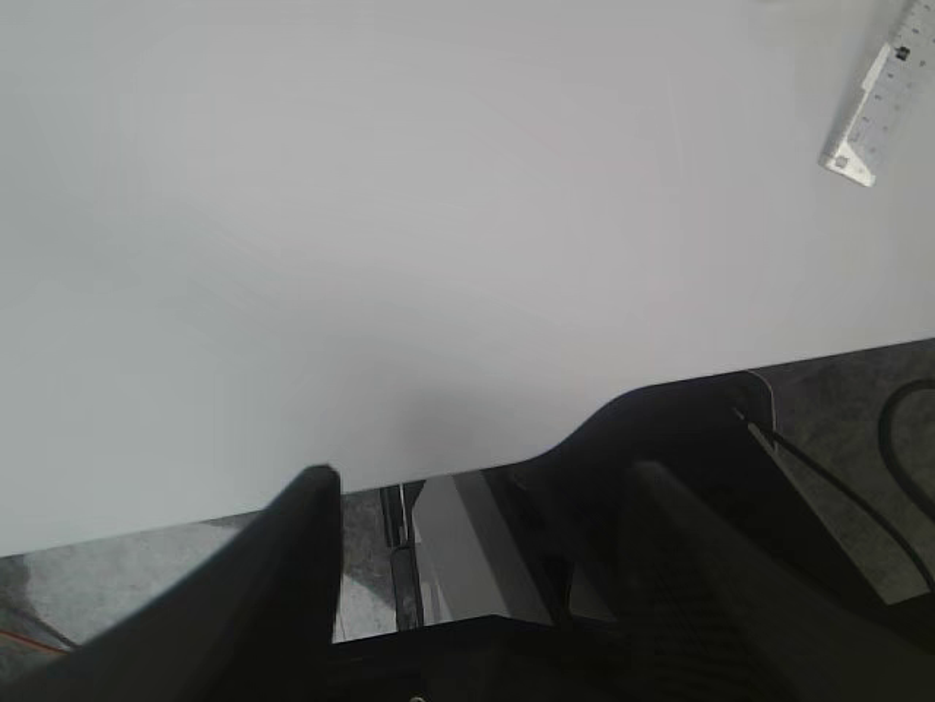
How far is the ruler at column 880, row 110 from me, looking through this camera?
A. 329 mm
B. 168 mm
-> A
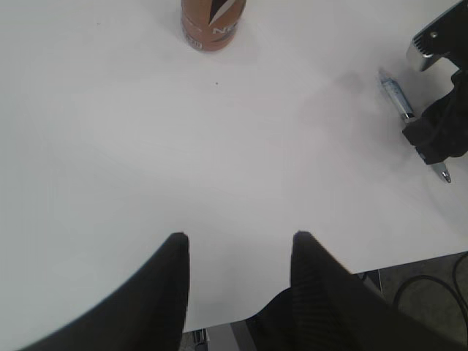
How far is the coffee bottle at column 213, row 24 from me, looking through this camera?
A. 182 mm
B. 309 mm
C. 107 mm
-> B
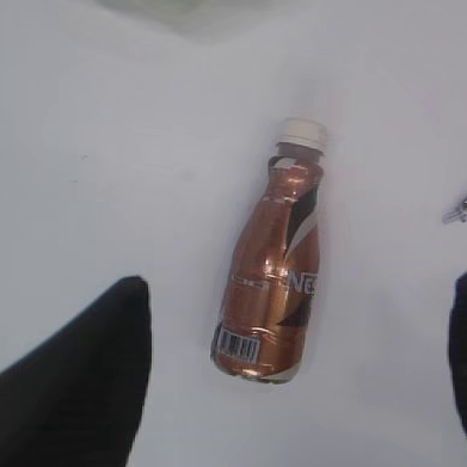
How far is the coffee bottle at column 270, row 283 from me, looking through this camera?
A. 358 mm
B. 690 mm
-> A
